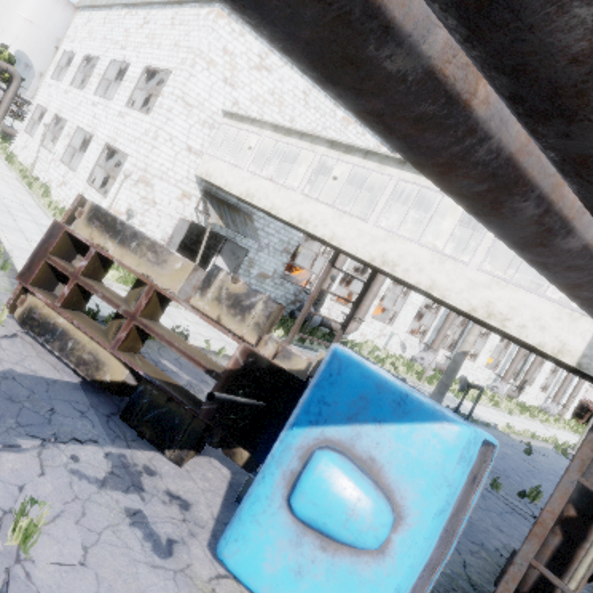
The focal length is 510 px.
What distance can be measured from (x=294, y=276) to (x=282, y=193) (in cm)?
1476

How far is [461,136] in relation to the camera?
223cm

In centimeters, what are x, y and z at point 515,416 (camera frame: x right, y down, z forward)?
(1552, 832, 4221)

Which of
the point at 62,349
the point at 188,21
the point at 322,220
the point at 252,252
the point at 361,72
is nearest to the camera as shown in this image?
the point at 361,72

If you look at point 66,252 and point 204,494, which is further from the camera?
point 66,252

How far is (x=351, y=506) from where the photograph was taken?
18.9ft

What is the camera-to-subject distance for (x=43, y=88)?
30585mm

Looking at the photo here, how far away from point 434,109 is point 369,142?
26.6 metres

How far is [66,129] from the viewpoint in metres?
25.7

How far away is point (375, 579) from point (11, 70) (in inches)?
1511

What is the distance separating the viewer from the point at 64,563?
18.2 ft

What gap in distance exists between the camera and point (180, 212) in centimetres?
2169

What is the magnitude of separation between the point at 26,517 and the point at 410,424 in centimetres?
439

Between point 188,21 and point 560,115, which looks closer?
point 560,115

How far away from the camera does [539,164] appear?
264cm

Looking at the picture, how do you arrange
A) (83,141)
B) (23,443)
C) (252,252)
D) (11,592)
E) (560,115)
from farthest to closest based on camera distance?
(83,141) → (252,252) → (23,443) → (11,592) → (560,115)

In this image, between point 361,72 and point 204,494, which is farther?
point 204,494

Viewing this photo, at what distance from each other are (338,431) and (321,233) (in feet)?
34.4

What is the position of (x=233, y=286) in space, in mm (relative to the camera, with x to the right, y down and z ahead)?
(-1134, -214, 8918)

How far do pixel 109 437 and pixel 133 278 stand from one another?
9.64 meters

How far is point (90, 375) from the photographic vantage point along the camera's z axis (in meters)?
9.03

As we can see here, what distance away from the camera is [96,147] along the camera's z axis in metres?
22.4

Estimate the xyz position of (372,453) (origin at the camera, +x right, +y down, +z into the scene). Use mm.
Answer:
(762, 1652, 6084)
